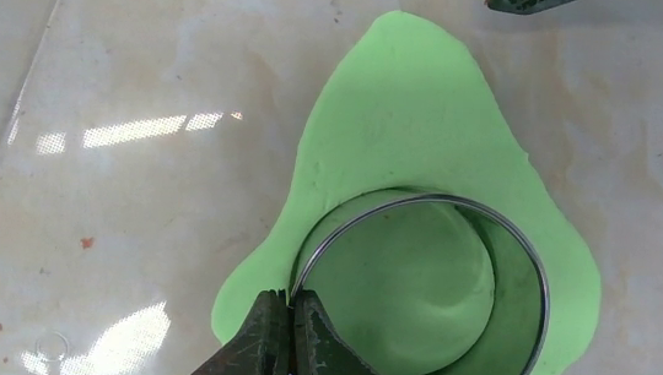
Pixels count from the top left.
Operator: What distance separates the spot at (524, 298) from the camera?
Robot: Estimated at 165mm.
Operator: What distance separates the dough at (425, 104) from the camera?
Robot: Estimated at 164mm.
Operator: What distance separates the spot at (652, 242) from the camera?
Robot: Estimated at 186mm.
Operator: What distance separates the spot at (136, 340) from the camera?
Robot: Estimated at 167mm.
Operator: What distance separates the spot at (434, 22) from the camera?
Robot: Estimated at 170mm.
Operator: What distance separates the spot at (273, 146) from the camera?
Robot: Estimated at 167mm.
